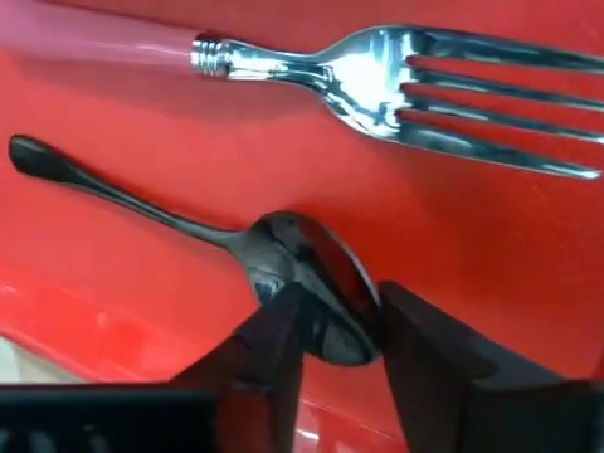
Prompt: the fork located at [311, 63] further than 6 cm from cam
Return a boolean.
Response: true

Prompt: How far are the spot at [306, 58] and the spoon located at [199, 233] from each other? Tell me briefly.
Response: The Euclidean distance from the spot at [306, 58] to the spoon located at [199, 233] measures 7.0 cm.

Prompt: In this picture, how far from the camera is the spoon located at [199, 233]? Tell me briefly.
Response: In camera coordinates, the spoon located at [199, 233] has a depth of 14.5 cm.

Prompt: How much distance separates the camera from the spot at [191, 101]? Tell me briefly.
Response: Measured from the camera, the spot at [191, 101] is 13.4 cm away.

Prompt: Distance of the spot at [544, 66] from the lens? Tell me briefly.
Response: Seen from the camera, the spot at [544, 66] lies at a depth of 9.2 cm.

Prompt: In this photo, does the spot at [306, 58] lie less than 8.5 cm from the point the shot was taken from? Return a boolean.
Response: false

